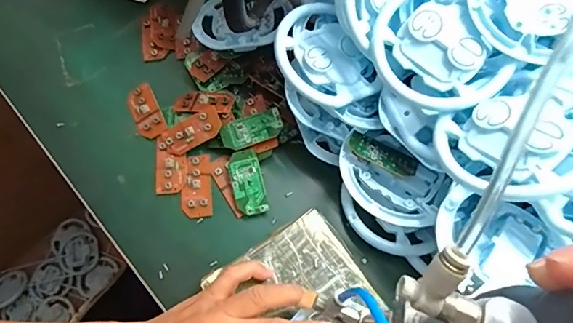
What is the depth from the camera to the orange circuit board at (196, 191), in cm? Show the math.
Edge pixels: (195, 155), (197, 219)
Physical size across the view ≈ 6.1 cm
Size in the image = √((197 − 195)² + (219 − 155)²) = 64 px
Focal length ≈ 440 px
Distance from the camera = focal length × physical size / size in the image = 440 × 6.1 / 64 = 41.9 cm
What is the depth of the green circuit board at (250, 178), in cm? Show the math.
Edge pixels: (240, 151), (254, 215)
Physical size across the view ≈ 6.3 cm
Size in the image = √((254 − 240)² + (215 − 151)²) = 66 px
Distance from the camera = focal length × physical size / size in the image = 440 × 6.3 / 66 = 42.0 cm
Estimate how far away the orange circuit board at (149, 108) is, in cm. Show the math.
Edge pixels: (135, 88), (156, 138)
Physical size across the view ≈ 5.6 cm
Size in the image = √((156 − 135)² + (138 − 88)²) = 54 px
Distance from the camera = focal length × physical size / size in the image = 440 × 5.6 / 54 = 45.6 cm
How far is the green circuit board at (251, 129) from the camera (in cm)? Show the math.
Edge pixels: (221, 140), (282, 120)
Physical size across the view ≈ 6.2 cm
Size in the image = √((282 − 221)² + (140 − 120)²) = 64 px
Distance from the camera = focal length × physical size / size in the image = 440 × 6.2 / 64 = 42.6 cm
